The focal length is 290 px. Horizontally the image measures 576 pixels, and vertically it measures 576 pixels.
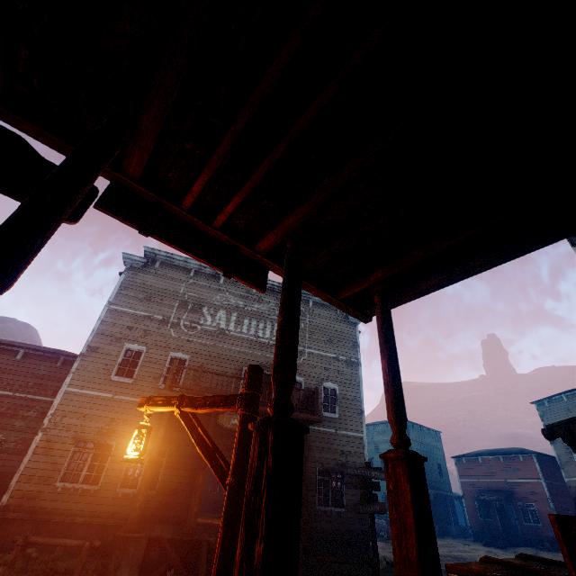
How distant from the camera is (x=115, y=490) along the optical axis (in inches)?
419

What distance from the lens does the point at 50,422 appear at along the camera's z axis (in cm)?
1107

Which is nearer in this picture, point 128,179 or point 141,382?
point 128,179

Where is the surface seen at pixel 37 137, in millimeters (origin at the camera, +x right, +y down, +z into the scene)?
(-2247, -1352, 2582)

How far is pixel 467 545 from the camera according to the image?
909 inches

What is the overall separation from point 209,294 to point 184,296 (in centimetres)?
135

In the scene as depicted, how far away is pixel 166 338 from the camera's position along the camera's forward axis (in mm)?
14172

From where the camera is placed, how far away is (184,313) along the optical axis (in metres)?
15.2

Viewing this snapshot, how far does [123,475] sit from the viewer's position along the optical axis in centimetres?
1097

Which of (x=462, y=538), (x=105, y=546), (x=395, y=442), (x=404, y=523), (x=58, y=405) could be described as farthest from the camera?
(x=462, y=538)

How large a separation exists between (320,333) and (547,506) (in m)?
26.3

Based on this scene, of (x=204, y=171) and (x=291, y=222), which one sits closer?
(x=204, y=171)

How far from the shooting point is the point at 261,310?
16844mm

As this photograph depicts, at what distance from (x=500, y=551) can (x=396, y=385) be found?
30704 millimetres

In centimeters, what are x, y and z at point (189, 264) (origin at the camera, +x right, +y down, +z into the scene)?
(-571, -138, 1669)

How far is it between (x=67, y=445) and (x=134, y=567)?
212 inches

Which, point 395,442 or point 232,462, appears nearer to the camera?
point 232,462

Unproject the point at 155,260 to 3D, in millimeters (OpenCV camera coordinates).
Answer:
(-7519, -1555, 16312)

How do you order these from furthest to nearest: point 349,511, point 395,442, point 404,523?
1. point 349,511
2. point 395,442
3. point 404,523

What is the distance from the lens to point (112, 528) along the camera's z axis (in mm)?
10164

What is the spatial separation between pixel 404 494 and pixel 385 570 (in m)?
13.8

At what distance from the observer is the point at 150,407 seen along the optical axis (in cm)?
355

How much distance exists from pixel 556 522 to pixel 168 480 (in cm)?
1322
